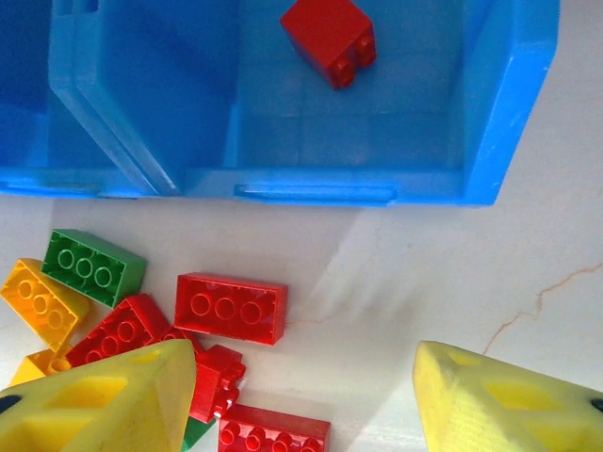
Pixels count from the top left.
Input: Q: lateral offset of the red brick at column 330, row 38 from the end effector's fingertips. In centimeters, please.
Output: 1.3 to the right
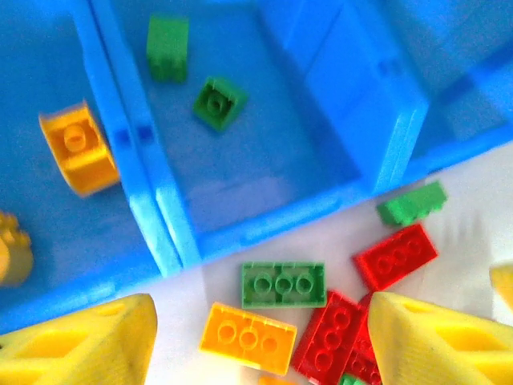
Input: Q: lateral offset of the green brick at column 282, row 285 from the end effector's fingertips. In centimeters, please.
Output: 1.7 to the right
